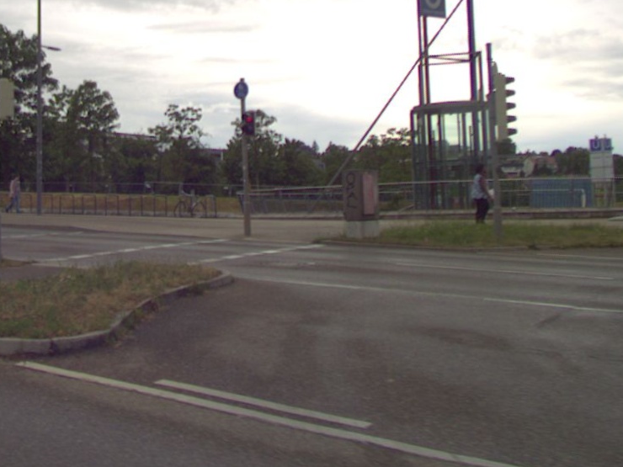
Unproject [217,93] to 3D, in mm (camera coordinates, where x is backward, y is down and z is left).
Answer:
(-19798, -3190, 2186)

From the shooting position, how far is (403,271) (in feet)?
48.9

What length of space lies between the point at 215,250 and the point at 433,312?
993cm

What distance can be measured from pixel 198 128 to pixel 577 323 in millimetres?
66343

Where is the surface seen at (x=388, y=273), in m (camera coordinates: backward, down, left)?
(-14.43, 0.60, -1.18)

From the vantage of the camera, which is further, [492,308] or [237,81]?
[237,81]

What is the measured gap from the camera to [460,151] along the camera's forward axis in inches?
1696

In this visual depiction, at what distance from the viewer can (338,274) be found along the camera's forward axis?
13.8 metres

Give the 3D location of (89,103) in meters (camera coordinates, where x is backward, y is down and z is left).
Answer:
(-66.76, -10.34, 17.96)

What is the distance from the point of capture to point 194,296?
9.86 metres

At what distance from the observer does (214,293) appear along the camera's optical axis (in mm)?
10264

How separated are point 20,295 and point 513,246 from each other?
1157 cm

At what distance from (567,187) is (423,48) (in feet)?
41.6

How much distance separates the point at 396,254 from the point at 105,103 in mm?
54572

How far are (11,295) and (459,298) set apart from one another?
226 inches

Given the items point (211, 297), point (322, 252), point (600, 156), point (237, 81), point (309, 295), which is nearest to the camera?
point (211, 297)

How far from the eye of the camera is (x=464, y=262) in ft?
55.9

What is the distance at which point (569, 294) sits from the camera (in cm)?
1213

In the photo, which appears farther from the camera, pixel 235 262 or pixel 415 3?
pixel 415 3

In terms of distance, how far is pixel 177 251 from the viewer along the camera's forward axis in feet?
61.0

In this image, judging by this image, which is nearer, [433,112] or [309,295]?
[309,295]

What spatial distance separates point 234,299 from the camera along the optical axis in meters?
10.6

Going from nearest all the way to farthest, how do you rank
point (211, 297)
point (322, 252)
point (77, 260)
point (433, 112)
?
point (211, 297), point (77, 260), point (322, 252), point (433, 112)
